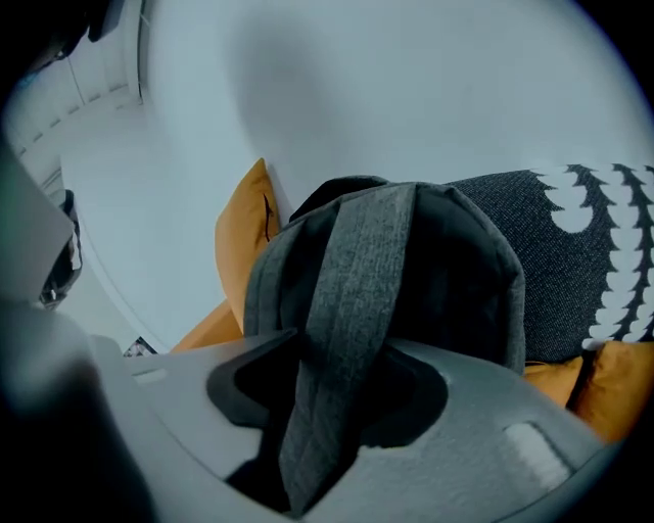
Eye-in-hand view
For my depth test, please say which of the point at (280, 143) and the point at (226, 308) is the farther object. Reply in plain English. the point at (226, 308)
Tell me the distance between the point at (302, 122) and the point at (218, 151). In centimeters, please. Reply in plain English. Best guess: 34.9 cm.
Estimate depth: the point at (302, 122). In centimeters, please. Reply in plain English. Its depth is about 18.9 cm.
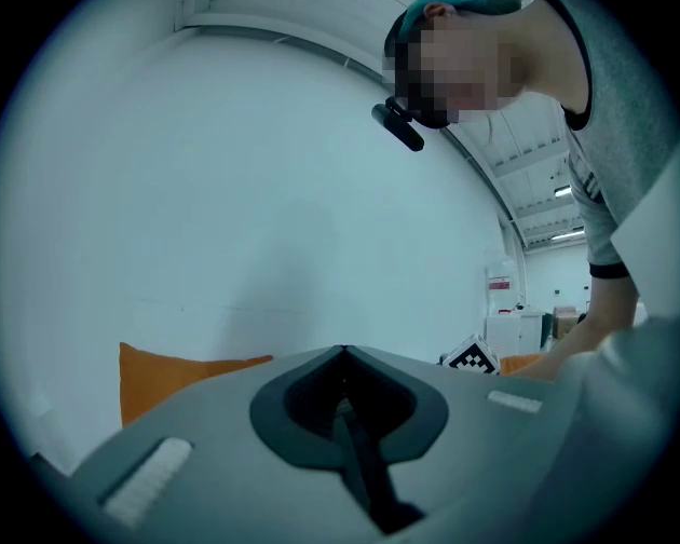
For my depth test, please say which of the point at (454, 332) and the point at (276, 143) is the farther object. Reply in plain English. the point at (454, 332)
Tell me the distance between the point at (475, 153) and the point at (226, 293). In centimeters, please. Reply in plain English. Best guess: 249.9 cm.
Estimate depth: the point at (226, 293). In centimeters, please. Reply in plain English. Its depth is about 37.2 cm.
